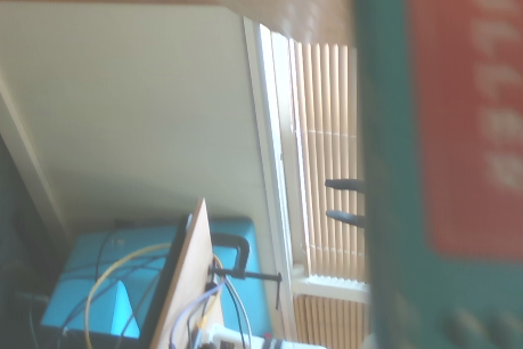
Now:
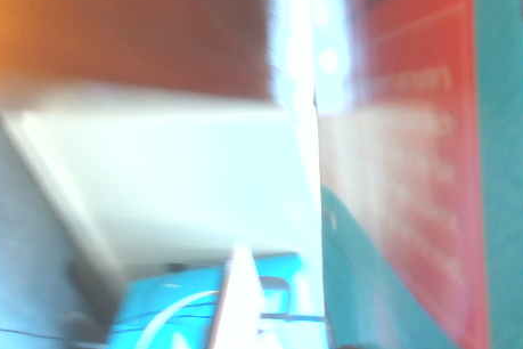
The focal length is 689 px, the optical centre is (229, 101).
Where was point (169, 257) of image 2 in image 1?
[118, 213]
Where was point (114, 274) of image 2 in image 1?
[60, 226]
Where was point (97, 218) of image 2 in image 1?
[47, 169]
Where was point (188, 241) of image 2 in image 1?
[139, 199]
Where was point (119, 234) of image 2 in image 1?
[69, 187]
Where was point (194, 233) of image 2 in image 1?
[145, 191]
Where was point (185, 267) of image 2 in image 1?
[133, 224]
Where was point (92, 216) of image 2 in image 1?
[42, 166]
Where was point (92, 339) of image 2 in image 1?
[33, 289]
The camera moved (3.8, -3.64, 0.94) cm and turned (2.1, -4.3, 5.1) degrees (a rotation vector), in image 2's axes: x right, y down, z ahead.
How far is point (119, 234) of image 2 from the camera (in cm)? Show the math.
Match in image 1: (69, 187)
Lens distortion: small
Without the rotation = (69, 187) rotated by (-2.1, 4.3, -5.1) degrees = (131, 223)
Parallax in x = 131 - 119 = 12 px
Pixels from centre = 131 - 229 = -98 px
Depth = (focal length * move right - pixels from centre * move ahead) / parallax = (689 * 3.8 - (-98) * 0.94) / 12 = (2618.2 - (-92.12)) / 12 = 2710.32 / 12 = 225.9 cm
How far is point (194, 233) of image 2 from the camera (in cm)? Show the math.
Match in image 1: (145, 191)
Lens distortion: small
Without the rotation = (145, 191) rotated by (-2.1, 4.3, -5.1) degrees = (206, 221)
Parallax in x = 206 - 194 = 12 px
Pixels from centre = 206 - 229 = -23 px
Depth = (focal length * move right - pixels from centre * move ahead) / parallax = (689 * 3.8 - (-23) * 0.94) / 12 = (2618.2 - (-21.62)) / 12 = 2639.82 / 12 = 220.0 cm
